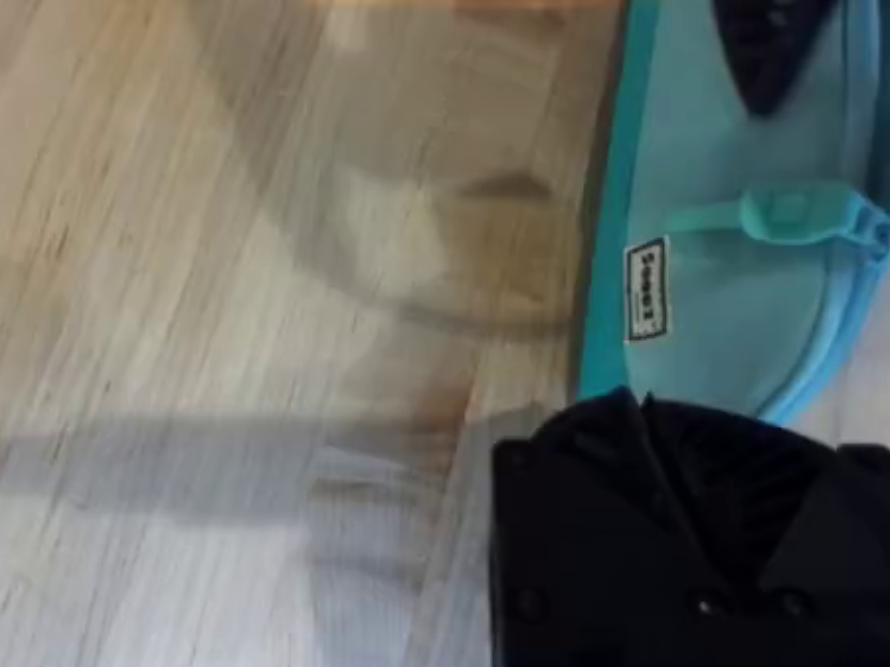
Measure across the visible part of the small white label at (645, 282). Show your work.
Real size: about 3.2 cm
Edges: (644, 245), (648, 338)
Size in the image = sqrt((648 - 644)^2 + (338 - 245)^2) = 93 px
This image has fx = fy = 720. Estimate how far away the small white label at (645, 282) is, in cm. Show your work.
Distance = focal length * real size / size in the image = 720 * 3.2 / 93 = 24.8 cm
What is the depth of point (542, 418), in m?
0.267
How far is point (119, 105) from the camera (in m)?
0.251
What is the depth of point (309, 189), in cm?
26.2
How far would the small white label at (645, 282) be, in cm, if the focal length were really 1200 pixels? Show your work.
Distance = focal length * real size / size in the image = 1200 * 3.2 / 93 = 41.3 cm
